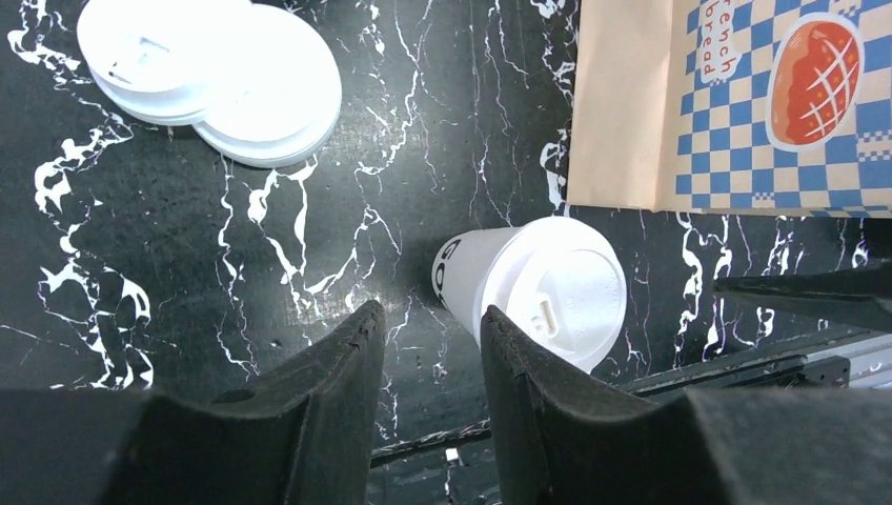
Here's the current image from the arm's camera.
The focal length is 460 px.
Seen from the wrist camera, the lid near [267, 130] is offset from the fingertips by 90 millimetres left.
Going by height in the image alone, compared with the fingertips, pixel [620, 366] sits lower.
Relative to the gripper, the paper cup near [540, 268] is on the right.
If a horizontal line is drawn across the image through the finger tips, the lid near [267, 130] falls above it.
